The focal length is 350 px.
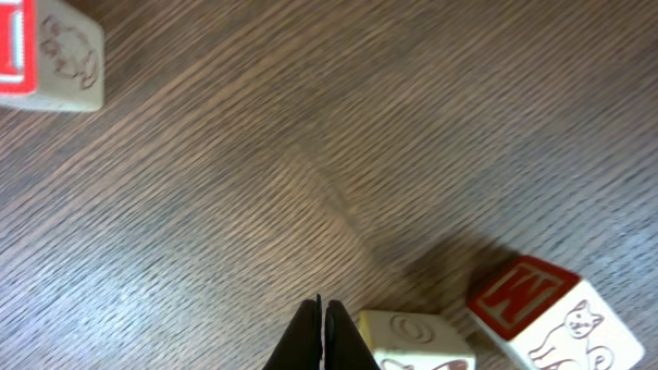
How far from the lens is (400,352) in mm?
103

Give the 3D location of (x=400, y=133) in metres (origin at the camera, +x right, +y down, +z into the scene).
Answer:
(0.026, -0.019, 0.129)

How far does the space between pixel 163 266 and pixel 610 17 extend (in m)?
0.187

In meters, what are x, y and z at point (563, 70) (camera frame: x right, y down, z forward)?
(0.086, -0.042, 0.129)

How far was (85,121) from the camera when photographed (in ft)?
0.412

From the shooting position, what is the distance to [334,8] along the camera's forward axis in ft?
0.412

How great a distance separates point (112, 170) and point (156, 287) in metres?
0.046

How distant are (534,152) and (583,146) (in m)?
0.019

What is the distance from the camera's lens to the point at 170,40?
125 mm

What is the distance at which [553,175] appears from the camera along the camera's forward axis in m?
0.131

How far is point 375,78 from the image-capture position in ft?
0.418

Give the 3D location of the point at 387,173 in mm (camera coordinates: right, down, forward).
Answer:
(21, -4, 129)

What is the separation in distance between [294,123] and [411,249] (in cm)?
6.3

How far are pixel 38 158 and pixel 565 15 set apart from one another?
0.198m

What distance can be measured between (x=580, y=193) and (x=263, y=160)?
0.387 ft

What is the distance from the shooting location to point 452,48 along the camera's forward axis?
0.128 meters

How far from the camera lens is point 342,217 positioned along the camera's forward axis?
13.0 centimetres

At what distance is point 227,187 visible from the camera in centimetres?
12.8
